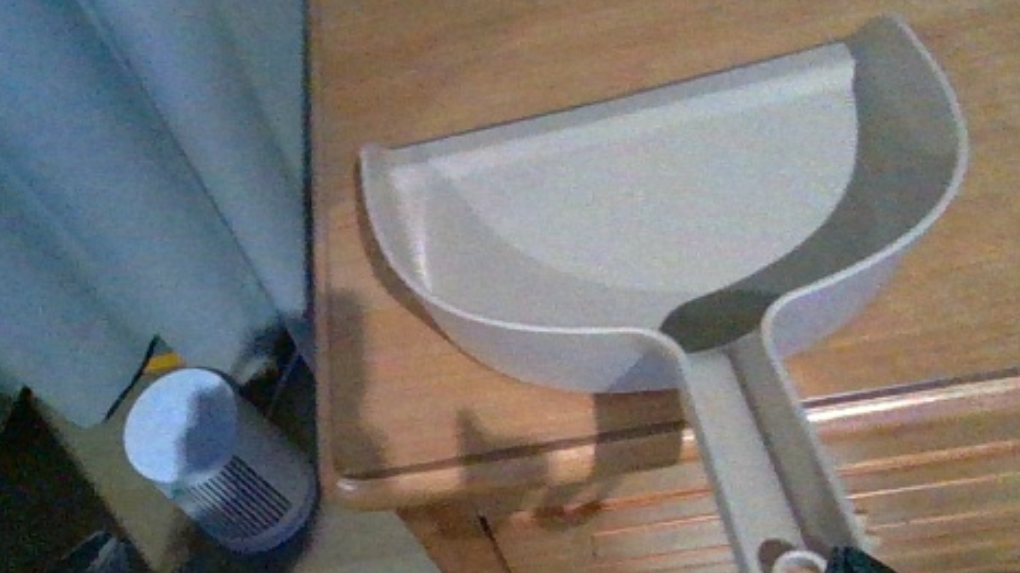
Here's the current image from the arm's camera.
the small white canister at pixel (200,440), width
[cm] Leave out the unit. 11
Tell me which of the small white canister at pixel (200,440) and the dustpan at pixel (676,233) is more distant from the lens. small white canister
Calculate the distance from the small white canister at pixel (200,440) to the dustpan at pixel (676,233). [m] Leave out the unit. 0.50
